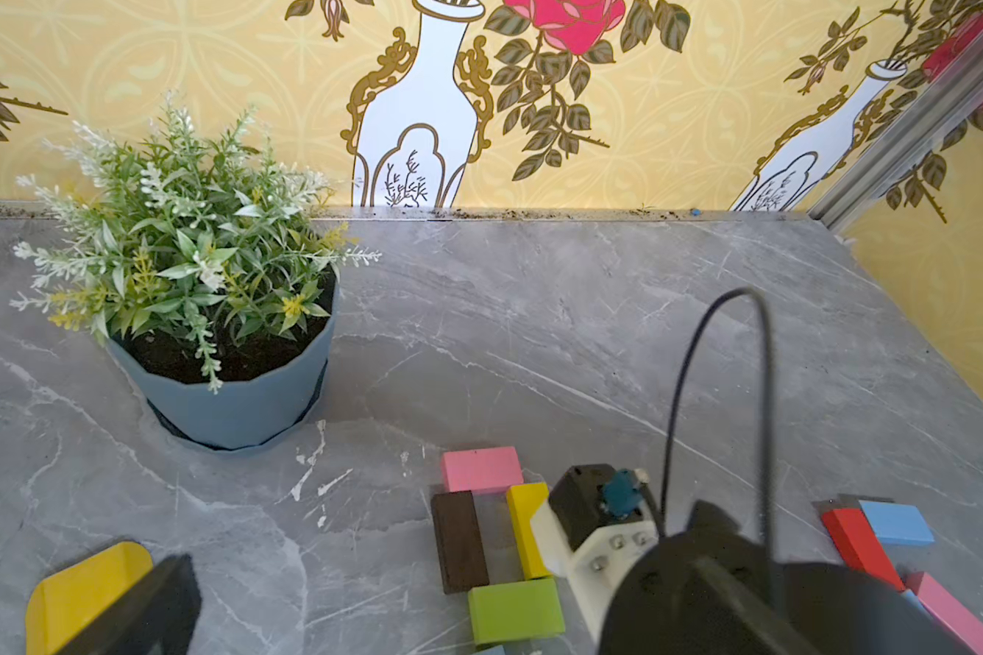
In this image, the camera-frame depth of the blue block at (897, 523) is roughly 42.0 cm.
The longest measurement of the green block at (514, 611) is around 6.1 cm.
